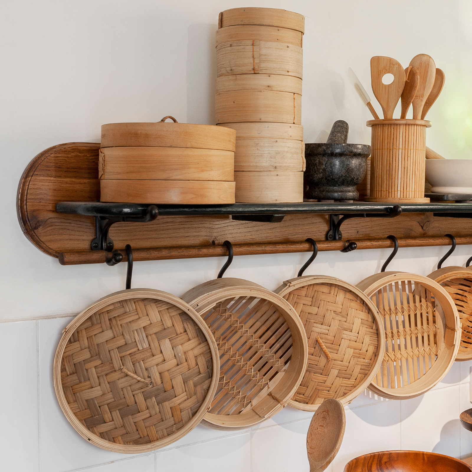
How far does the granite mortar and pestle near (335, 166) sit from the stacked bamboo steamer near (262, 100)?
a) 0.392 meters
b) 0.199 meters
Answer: b
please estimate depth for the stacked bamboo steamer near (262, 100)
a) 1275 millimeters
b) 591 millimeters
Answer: a
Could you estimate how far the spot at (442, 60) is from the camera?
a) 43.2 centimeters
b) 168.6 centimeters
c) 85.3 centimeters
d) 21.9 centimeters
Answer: b
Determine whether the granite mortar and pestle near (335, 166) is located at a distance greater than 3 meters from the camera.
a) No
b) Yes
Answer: a
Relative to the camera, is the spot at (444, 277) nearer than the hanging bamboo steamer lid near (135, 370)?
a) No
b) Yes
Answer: a
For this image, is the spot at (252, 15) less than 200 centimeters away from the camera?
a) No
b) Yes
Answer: b
